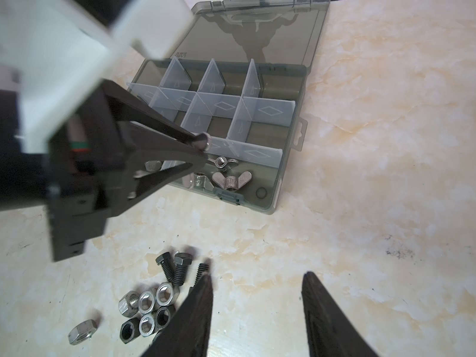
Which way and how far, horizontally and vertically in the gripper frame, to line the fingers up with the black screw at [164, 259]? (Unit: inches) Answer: left: 4.6 inches; down: 5.0 inches
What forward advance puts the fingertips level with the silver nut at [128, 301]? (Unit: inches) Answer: approximately 3.6 inches
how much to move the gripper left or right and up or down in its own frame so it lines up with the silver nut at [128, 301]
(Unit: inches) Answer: left: 6.1 inches; down: 6.3 inches
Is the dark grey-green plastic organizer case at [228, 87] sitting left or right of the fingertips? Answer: left
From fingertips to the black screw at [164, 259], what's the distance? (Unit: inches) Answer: approximately 8.3 inches
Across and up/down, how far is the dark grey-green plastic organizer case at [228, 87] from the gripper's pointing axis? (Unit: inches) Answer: left: 1.9 inches; up: 2.0 inches
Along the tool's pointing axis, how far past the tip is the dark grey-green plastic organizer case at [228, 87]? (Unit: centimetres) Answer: approximately 31.9 centimetres
